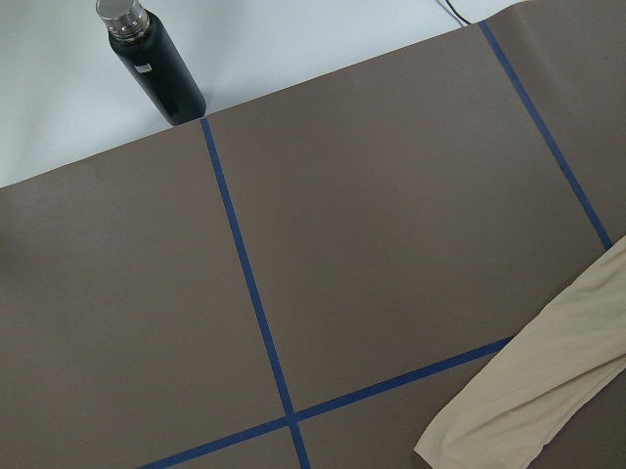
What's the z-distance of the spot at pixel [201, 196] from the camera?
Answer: 0.579 meters
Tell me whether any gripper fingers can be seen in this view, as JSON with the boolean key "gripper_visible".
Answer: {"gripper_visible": false}
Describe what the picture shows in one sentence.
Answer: A dark bottle with a metallic cap stands at the upper left, and a cream cloth lies at the lower right on a brown surface marked with dark blue lines.
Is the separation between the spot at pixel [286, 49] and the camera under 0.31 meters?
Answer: No
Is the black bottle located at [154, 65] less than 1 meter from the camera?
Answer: Yes
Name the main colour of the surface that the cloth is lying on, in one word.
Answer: Brown
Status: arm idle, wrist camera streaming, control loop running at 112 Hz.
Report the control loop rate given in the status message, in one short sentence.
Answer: The control loop is running at 112 Hz.
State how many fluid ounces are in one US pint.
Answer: 16 US fluid ounces
